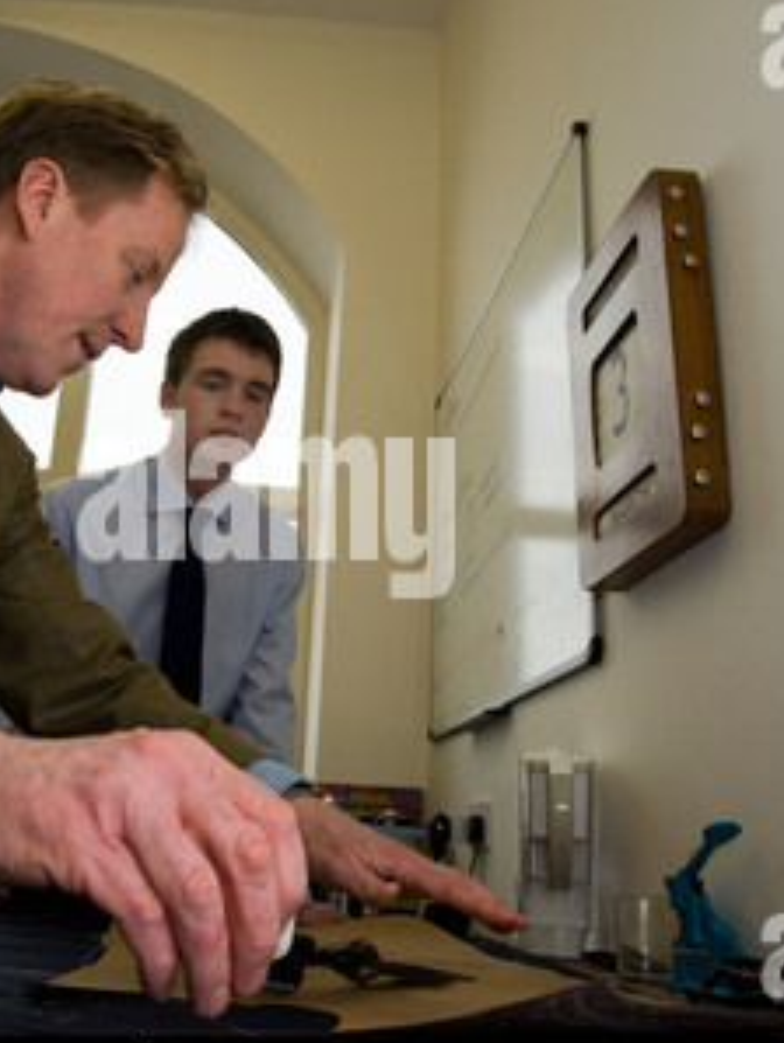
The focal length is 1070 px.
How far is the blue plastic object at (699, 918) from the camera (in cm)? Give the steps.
Edges: (702, 830), (704, 990)
True size ≈ 13.8 cm
Apparent size = √((704 − 702)² + (990 − 830)²) = 160 px
Depth = focal length × true size / apparent size = 1070 × 13.8 / 160 = 92.3 cm
